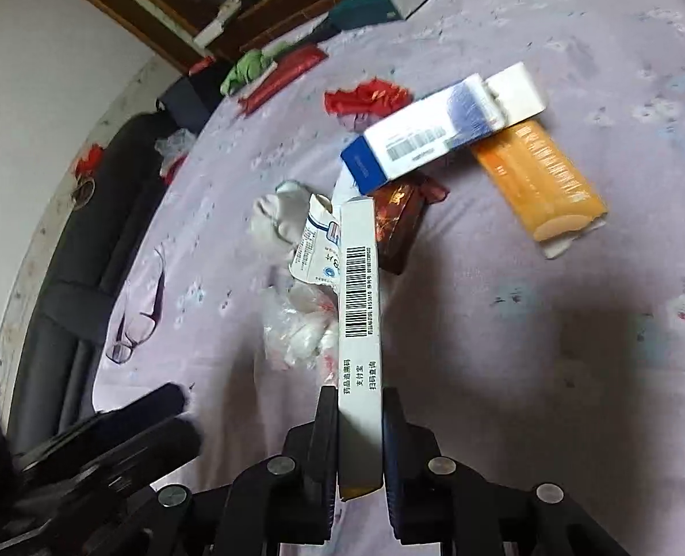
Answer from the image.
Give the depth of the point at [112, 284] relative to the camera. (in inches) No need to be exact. Approx. 45 inches
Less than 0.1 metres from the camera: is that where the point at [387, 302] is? No
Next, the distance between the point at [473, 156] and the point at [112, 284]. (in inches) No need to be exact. Approx. 52 inches
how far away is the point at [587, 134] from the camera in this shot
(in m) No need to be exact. Approx. 0.18 metres
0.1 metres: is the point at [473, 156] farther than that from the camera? Yes
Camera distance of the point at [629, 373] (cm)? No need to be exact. Approx. 12 centimetres
